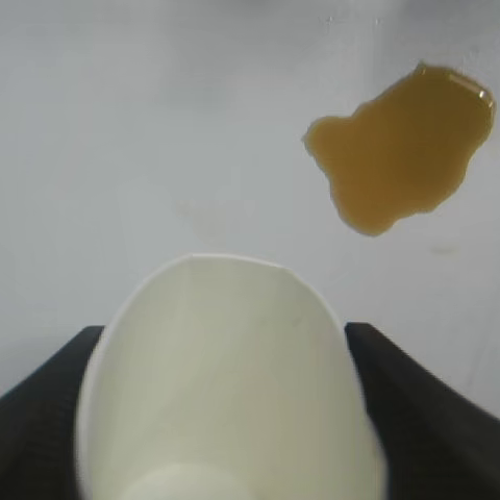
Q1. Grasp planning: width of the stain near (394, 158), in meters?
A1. 0.051

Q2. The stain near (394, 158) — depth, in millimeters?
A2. 223

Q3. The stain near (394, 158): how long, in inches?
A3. 2.8

